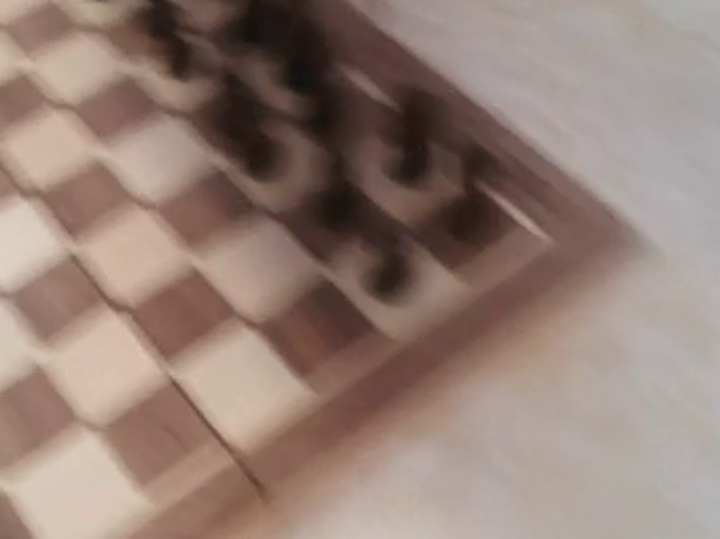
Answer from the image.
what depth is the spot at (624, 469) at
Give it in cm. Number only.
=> 30.5
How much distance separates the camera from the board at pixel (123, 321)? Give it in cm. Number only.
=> 30.9
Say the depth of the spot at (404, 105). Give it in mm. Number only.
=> 312
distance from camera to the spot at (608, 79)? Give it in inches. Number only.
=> 15.7
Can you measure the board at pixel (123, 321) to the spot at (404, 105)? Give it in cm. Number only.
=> 10.9
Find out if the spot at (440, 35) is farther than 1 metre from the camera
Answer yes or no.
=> No.
